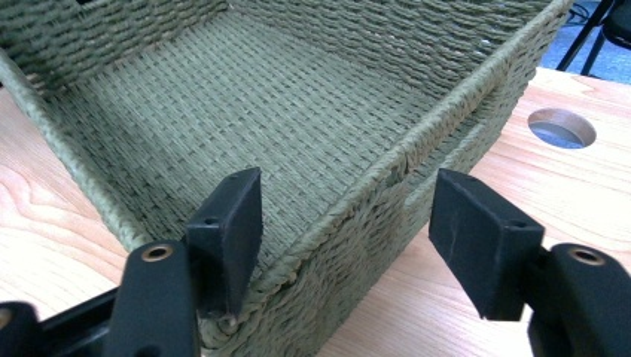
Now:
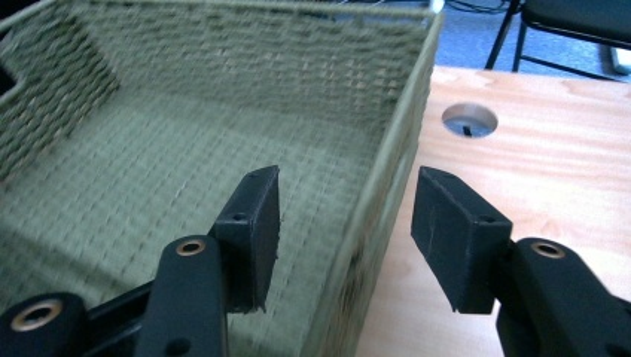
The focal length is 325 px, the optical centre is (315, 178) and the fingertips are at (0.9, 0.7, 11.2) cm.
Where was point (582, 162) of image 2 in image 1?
out of view
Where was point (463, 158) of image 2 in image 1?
[550, 168]
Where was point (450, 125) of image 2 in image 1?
[535, 130]
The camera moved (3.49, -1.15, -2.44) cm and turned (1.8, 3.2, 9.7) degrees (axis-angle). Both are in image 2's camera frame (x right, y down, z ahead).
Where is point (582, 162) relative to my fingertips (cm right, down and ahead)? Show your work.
In image 1: out of view, so can't triangulate
Depth by eye ≈ 25.9 cm
Right of the camera ≈ 21.6 cm
Down from the camera ≈ -1.2 cm
From the fingertips = (right, down, depth) - fingertips = (21.6, -1.2, 25.9) - (0.9, 0.7, 11.2) = (20.7, -1.9, 14.7) cm
Between the fingers? no
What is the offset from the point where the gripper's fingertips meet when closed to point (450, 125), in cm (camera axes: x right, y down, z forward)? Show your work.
In image 1: (535, 130)
Lens distortion: small
With the camera's turn undone = (535, 130) rotated by (-1.8, -3.2, -9.7) degrees = (499, 108)
Disparity in x = 499 - 450 = 49 px
Pixels from centre = 499 - 315 = 184 px
Depth = (focal length · move right - pixels from centre · move ahead) / disparity = (325 · 3.49 - 184 · (-2.44)) / 49 = (1134.25 - (-448.96)) / 49 = 1583.21 / 49 = 32.3 cm
Right of the camera = (x - centre x) · depth / focal length = (450 - 315) · 32.3 / 325 = 13.4 cm
Down from the camera = (y - centre y) · depth / focal length = (125 - 178) · 32.3 / 325 = -5.3 cm
From the fingertips = (right, down, depth) - fingertips = (13.4, -5.3, 32.3) - (0.9, 0.7, 11.2) = (12.5, -6.0, 21.1) cm
Between the fingers? no
